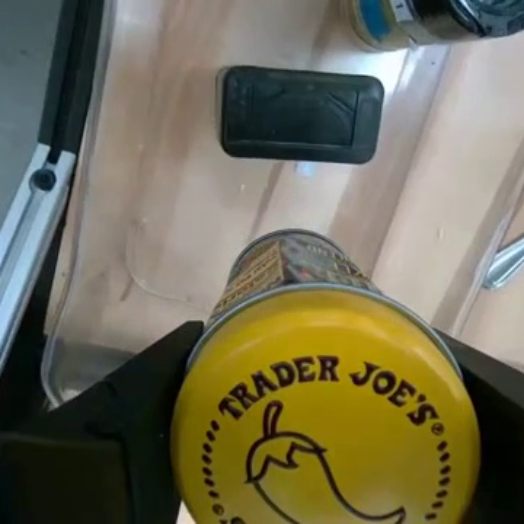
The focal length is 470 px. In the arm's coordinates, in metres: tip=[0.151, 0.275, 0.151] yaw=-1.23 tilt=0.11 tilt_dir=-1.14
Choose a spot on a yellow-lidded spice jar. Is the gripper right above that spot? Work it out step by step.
Yellow-lidded spice jar: at (325, 382)
Where the gripper would land: (311, 345)
Offset right in the picture ~ -0.006 m, ignoring height (the point only appears right of the landing spot because of the viewpoint)
Offset up in the picture ~ 0.016 m, ignoring height (the point only appears below the landing spot because of the viewpoint)
Picture right, in the arm's axes = (cos(yaw), sin(yaw)) = (cos(-1.23), sin(-1.23)) = (0.334, -0.942)
Picture up, in the arm's axes = (-sin(yaw), cos(yaw)) = (0.942, 0.334)
Move = offset right * picture right + offset up * picture up = -0.006 * (0.334, -0.942) + 0.016 * (0.942, 0.334) = (0.013, 0.011) m
New position = tip + move = (0.151, 0.275) + (0.013, 0.011) = (0.164, 0.286) m
Length of the move = sqrt(0.013**2 + 0.011**2) = 0.017 m
Lined up (within 0.02 m)? 0.017 < 0.02, so yes
